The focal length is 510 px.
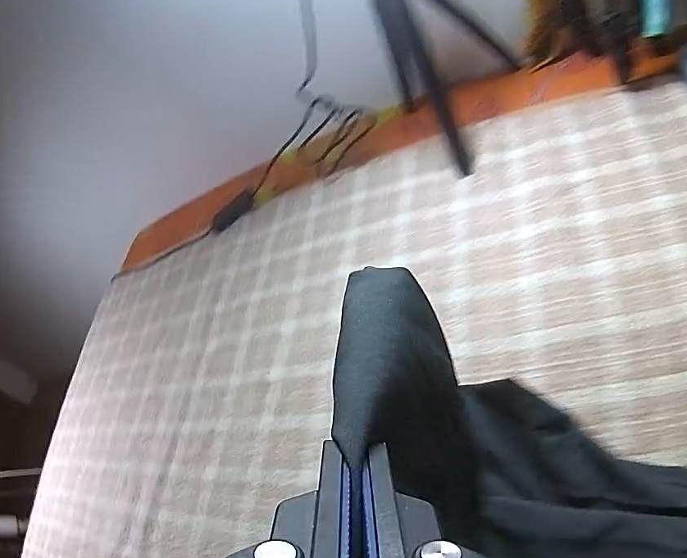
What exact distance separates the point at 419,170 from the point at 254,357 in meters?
0.188

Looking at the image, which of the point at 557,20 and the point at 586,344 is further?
the point at 557,20

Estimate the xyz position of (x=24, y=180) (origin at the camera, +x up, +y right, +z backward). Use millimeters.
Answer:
(142, -432, -585)

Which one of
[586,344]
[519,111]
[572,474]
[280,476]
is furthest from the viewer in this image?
[519,111]

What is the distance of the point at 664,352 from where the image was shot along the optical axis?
0.205 meters

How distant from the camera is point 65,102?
46.5 cm

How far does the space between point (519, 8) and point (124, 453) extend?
1.681 feet

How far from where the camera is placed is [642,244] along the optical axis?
0.798ft

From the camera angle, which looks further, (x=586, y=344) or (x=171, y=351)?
(x=171, y=351)

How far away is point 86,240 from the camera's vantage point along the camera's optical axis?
0.694m

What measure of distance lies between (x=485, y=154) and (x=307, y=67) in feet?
0.600

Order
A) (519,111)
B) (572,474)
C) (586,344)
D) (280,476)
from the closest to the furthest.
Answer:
(572,474) < (586,344) < (280,476) < (519,111)

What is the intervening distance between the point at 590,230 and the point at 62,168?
585mm

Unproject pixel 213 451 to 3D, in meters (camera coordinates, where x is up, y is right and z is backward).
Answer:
(-0.120, -0.091, -0.332)

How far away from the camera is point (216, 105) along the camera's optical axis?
1.542 feet

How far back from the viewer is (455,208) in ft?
1.109

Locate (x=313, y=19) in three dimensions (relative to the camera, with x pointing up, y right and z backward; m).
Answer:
(0.217, -0.024, -0.384)

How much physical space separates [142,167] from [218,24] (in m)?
0.221

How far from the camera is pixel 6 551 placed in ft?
2.907

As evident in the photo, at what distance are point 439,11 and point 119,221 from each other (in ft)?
1.613

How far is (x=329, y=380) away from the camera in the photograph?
12.25 inches

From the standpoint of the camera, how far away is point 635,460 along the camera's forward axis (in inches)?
7.33

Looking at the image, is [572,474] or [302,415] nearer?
[572,474]
